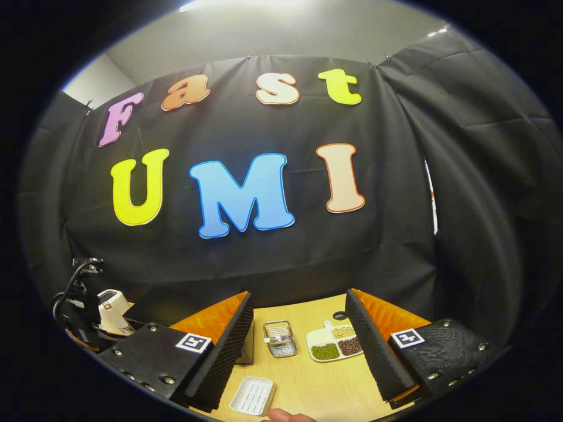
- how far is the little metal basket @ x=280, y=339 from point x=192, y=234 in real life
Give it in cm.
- Between point x=192, y=234 and the little metal basket @ x=280, y=339, the distance is 47 centimetres.
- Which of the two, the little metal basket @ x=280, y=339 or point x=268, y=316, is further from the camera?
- As for the little metal basket @ x=280, y=339 and point x=268, y=316, the farther away is point x=268, y=316.
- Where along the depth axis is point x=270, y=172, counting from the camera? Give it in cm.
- Seen from the camera, point x=270, y=172 lies at a depth of 62 centimetres.
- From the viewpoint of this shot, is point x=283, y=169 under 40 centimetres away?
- nope
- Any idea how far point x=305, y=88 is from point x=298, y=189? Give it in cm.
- The direct distance between point x=305, y=88 and point x=298, y=189 works out to 50 centimetres.
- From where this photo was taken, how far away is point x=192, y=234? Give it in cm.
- The z-distance from the camera to point x=192, y=234 is 60 centimetres.
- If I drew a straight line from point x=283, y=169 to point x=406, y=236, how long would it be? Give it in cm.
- Point x=283, y=169 and point x=406, y=236 sit about 57 centimetres from each other.
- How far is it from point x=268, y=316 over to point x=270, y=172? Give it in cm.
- The direct distance between point x=268, y=316 and point x=270, y=172 works out to 57 centimetres.
